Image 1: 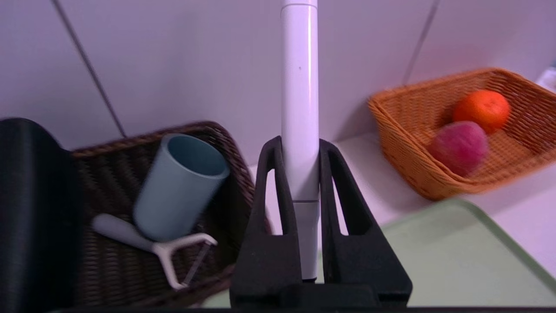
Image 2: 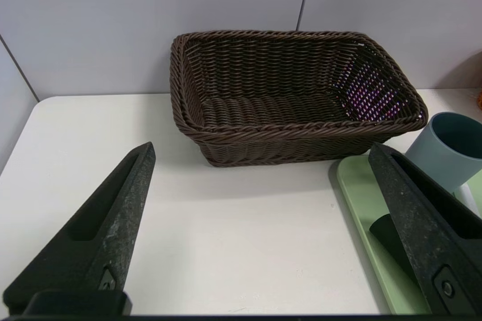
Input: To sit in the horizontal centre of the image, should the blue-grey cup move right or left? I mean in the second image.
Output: left
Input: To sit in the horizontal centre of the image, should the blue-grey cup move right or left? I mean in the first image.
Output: right
